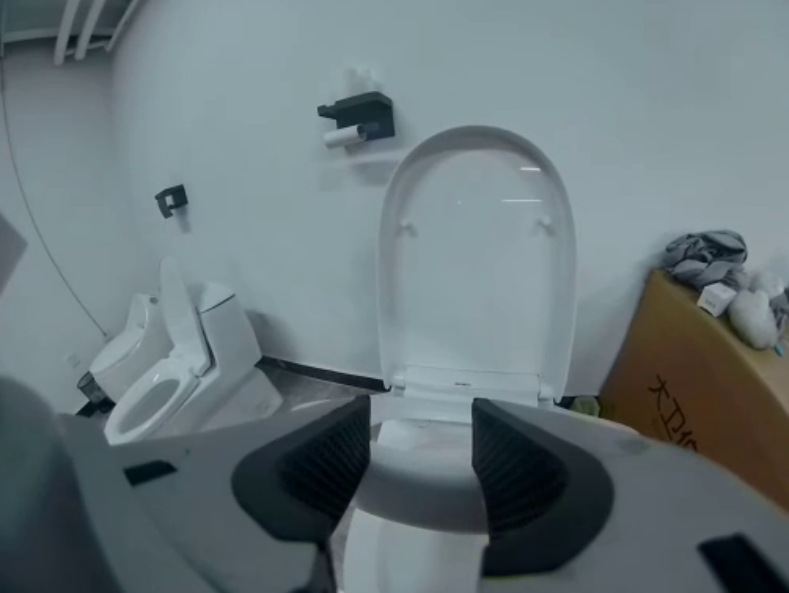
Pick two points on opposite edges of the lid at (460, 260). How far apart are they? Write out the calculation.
Physical span ≈ 37.1 cm
Opposite edges: (377, 260), (574, 260)
Apparent span = 574 − 377 = 197 px
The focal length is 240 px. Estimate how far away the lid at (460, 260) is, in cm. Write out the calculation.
Depth = focal length × physical span / apparent span = 240 × 37.1 / 197 = 45.2 cm
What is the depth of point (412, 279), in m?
0.492
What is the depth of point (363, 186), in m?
0.666
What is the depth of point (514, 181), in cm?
39.5
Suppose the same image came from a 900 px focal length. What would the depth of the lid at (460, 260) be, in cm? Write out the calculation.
Depth = focal length × physical span / apparent span = 900 × 37.1 / 197 = 169.5 cm
